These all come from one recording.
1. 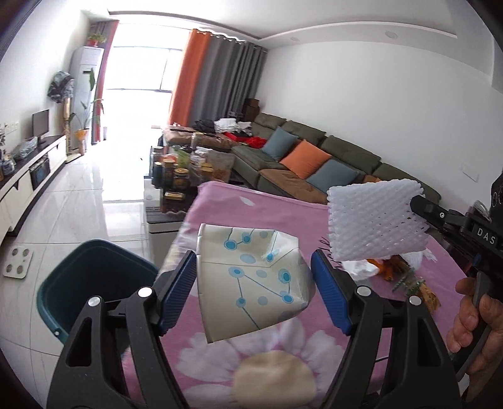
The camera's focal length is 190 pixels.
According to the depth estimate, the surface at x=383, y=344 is 0.15 m from the camera.
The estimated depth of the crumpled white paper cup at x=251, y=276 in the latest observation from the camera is 0.10 m.
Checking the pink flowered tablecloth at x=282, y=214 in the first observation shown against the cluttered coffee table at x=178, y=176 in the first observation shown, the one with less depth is the pink flowered tablecloth.
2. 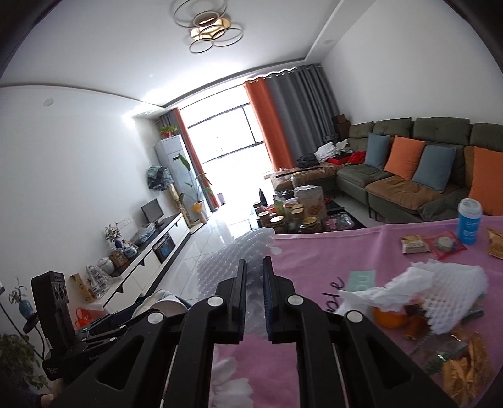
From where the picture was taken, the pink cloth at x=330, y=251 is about 0.37 m away.
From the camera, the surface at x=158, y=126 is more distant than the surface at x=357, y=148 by 1.08 m.
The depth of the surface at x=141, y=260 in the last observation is 1.76 m.
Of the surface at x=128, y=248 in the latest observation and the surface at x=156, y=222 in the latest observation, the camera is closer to the surface at x=128, y=248 in the latest observation.
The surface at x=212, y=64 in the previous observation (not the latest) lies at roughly 2.86 m from the camera.
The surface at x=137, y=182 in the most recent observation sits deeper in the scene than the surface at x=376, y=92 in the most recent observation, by 0.79 m.
